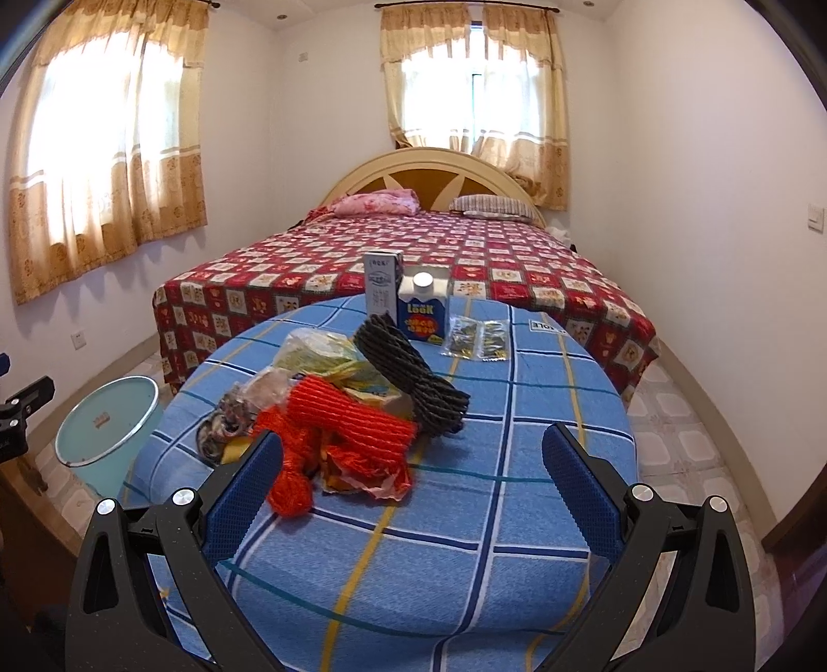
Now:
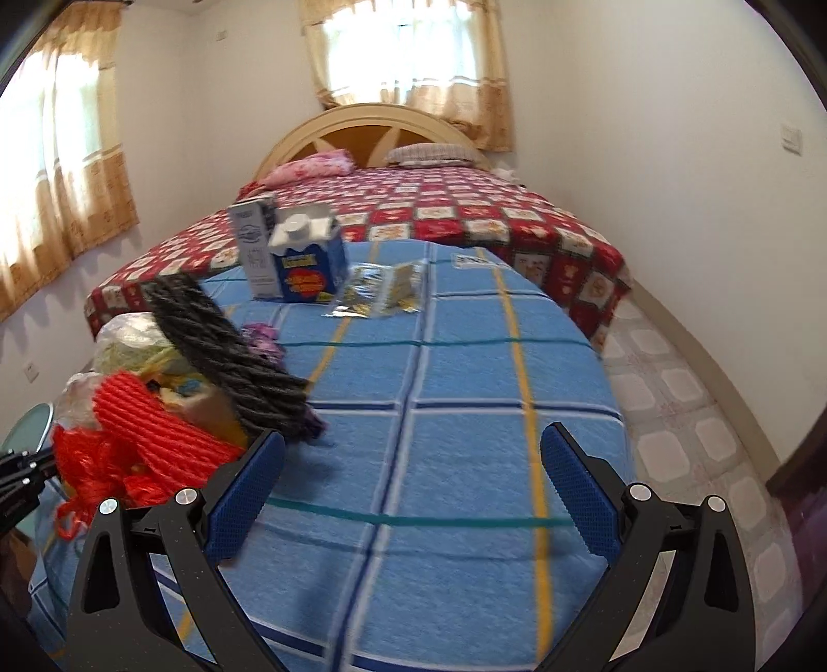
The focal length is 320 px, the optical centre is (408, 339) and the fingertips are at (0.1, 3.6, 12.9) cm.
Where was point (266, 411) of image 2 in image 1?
[446, 410]
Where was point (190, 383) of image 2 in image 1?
[375, 387]
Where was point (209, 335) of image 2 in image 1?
[410, 359]
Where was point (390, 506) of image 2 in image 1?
[505, 472]
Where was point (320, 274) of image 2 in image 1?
[434, 321]
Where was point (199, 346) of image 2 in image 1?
[404, 364]
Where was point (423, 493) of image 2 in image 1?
[523, 466]
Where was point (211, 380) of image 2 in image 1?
[399, 387]
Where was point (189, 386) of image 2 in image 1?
[375, 389]
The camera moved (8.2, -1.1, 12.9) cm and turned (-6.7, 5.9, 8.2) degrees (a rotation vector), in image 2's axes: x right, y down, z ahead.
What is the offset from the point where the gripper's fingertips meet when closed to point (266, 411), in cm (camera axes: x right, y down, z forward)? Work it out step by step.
In image 1: (446, 410)
Lens distortion: too large to triangulate
Estimated depth ≈ 14.7 cm
Right of the camera ≈ -7.2 cm
Down from the camera ≈ 3.7 cm
From the fingertips = (right, down, depth) - fingertips = (-7.2, 3.7, 14.7) - (0.1, 3.6, 12.9) = (-7.3, 0.1, 1.8) cm
Between the fingers? no
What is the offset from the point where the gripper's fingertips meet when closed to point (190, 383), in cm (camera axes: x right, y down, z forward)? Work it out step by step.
In image 1: (375, 387)
Lens distortion: too large to triangulate
Estimated depth ≈ 16.7 cm
Right of the camera ≈ -13.8 cm
Down from the camera ≈ 2.8 cm
From the fingertips = (right, down, depth) - fingertips = (-13.8, 2.8, 16.7) - (0.1, 3.6, 12.9) = (-13.9, -0.8, 3.8) cm
Between the fingers? no
